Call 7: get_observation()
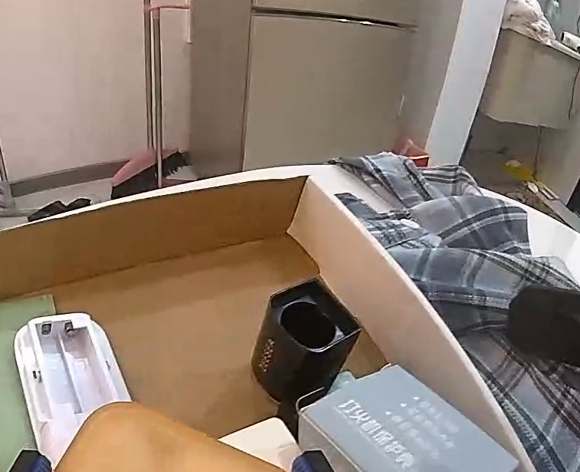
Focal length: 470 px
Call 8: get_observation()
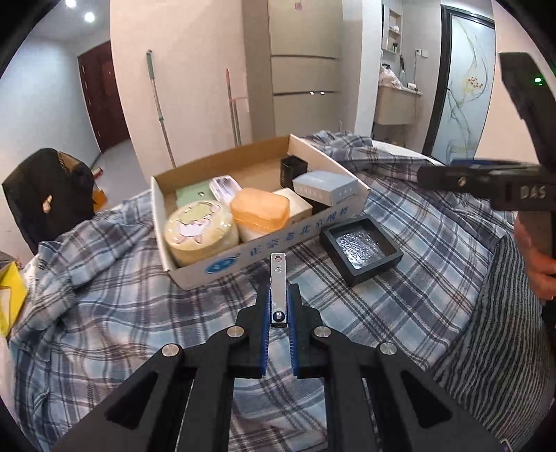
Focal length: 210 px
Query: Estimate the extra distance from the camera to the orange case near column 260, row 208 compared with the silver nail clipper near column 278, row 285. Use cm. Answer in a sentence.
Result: From the viewpoint, the orange case near column 260, row 208 is farther than the silver nail clipper near column 278, row 285 by approximately 8.8 cm.
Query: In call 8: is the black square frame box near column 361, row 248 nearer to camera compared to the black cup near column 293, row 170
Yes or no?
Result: yes
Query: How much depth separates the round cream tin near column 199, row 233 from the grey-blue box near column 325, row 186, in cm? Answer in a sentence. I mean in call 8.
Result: Behind the round cream tin near column 199, row 233, at a greater camera distance, sits the grey-blue box near column 325, row 186, by 4.1 cm.
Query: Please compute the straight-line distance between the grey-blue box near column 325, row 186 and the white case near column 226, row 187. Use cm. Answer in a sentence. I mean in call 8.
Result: distance from the grey-blue box near column 325, row 186 to the white case near column 226, row 187 is roughly 13.3 cm
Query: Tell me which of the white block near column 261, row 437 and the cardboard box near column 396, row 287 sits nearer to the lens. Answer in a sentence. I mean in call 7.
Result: Between the white block near column 261, row 437 and the cardboard box near column 396, row 287, the one more in the foreground is the white block.
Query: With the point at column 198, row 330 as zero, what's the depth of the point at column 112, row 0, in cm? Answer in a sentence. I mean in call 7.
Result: From the camera, the point at column 112, row 0 is more distant than the point at column 198, row 330 by 105.4 cm.
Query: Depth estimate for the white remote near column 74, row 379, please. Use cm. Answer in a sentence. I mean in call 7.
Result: Along the camera's viewing axis, the white remote near column 74, row 379 is 15.6 cm out.
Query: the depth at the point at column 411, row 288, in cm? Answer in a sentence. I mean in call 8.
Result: The distance from the camera to the point at column 411, row 288 is 18.6 cm.
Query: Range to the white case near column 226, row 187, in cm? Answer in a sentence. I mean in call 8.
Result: In camera coordinates, the white case near column 226, row 187 has a depth of 27.6 cm.
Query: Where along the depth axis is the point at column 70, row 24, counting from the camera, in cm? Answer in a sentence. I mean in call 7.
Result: The point at column 70, row 24 lies at roughly 123.6 cm from the camera.
